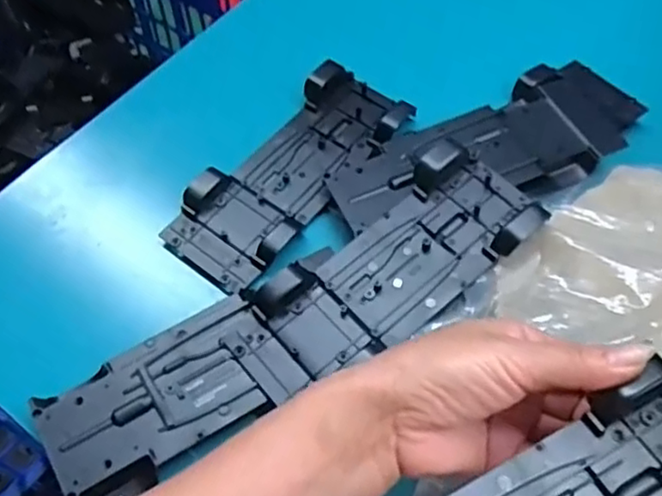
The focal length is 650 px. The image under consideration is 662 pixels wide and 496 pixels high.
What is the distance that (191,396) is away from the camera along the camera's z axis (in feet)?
1.16

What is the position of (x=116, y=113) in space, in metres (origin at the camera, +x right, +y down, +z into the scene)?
(-0.157, -0.098, 0.474)

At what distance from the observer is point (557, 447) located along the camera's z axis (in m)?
0.28

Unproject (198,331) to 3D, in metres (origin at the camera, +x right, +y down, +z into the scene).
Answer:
(-0.076, 0.048, 0.373)

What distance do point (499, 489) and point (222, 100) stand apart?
411mm

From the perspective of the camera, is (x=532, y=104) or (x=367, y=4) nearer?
(x=532, y=104)

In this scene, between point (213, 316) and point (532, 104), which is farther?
point (532, 104)

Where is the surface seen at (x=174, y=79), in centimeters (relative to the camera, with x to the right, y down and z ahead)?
(-12.5, -13.4, 51.8)

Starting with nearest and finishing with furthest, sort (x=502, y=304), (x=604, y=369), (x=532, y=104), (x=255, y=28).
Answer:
1. (x=604, y=369)
2. (x=502, y=304)
3. (x=532, y=104)
4. (x=255, y=28)

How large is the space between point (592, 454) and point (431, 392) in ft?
0.24

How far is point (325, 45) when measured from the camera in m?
0.67

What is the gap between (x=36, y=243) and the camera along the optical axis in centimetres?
43.0

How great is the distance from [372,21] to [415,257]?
15.56 inches

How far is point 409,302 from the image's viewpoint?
376 millimetres

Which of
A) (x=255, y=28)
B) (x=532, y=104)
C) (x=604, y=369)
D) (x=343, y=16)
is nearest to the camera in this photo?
(x=604, y=369)

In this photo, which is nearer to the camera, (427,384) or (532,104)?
(427,384)

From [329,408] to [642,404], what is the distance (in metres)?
0.14

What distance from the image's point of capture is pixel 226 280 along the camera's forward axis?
1.332 feet

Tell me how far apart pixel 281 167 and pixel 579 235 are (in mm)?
199

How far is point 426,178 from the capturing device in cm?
40.8

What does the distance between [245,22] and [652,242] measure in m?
0.37

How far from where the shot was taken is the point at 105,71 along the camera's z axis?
817 millimetres

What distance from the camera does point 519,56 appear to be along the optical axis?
2.637 feet
